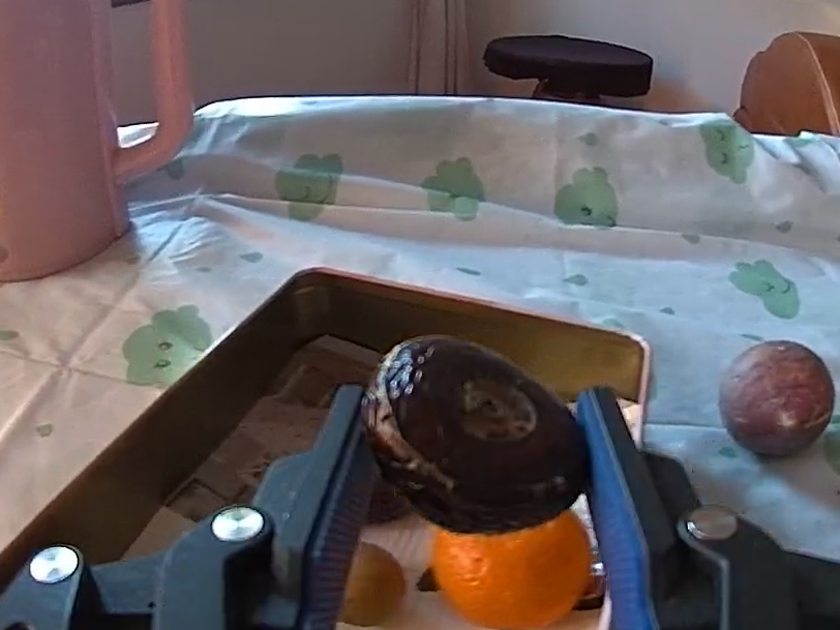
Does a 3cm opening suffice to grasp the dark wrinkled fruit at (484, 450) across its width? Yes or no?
No

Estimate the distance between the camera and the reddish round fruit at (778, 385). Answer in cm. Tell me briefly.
I'd estimate 22.0cm.

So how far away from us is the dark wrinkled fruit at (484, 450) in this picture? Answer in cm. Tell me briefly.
Roughly 9.9cm.

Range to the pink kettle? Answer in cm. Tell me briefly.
It's 30.2cm away.

